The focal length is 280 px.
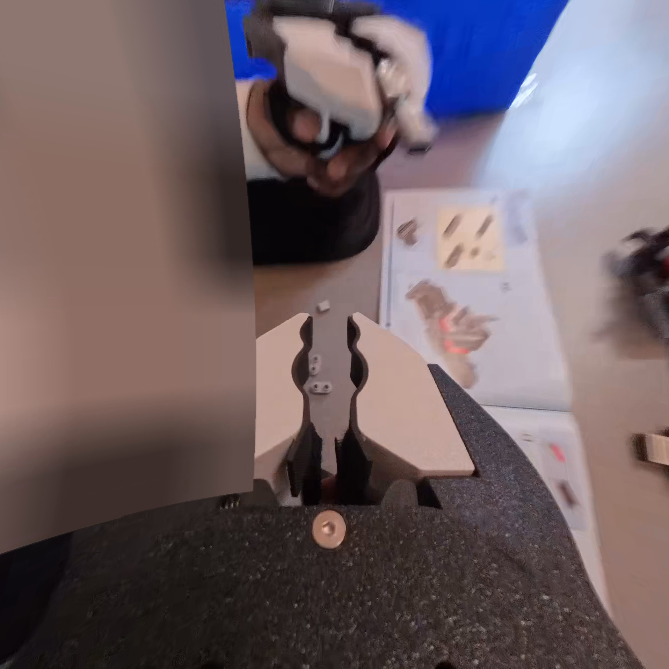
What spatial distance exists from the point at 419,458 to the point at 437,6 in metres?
0.33

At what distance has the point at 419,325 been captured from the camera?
0.721 ft

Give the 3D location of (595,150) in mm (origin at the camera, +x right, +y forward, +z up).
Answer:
(244, 264, 172)

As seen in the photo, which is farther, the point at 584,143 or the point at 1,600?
the point at 584,143

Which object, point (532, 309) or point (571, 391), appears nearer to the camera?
point (571, 391)

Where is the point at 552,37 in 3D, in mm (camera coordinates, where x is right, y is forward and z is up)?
(257, 332, 350)

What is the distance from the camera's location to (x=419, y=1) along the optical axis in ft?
0.72

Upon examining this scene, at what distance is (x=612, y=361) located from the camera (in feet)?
0.64

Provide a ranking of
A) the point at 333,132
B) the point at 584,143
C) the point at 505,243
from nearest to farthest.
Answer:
the point at 333,132, the point at 505,243, the point at 584,143

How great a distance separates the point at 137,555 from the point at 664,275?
0.32 m

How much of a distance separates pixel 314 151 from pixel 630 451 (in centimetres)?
26.6

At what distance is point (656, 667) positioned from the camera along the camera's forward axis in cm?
14.0

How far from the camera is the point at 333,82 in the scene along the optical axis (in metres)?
0.11

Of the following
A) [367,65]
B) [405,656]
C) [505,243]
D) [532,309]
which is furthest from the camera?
[505,243]

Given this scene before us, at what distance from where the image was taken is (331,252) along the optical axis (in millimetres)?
243

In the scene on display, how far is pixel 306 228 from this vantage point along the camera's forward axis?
0.24m

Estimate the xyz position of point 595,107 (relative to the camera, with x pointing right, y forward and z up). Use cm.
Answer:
(26.3, 28.4, 22.8)

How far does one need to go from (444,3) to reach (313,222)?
0.19 meters

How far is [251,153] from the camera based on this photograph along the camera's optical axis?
0.22 metres

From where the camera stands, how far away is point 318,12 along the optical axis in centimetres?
14.7

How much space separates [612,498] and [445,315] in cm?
14.6

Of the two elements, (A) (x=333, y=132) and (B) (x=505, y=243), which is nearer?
(A) (x=333, y=132)

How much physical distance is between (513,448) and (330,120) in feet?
0.56
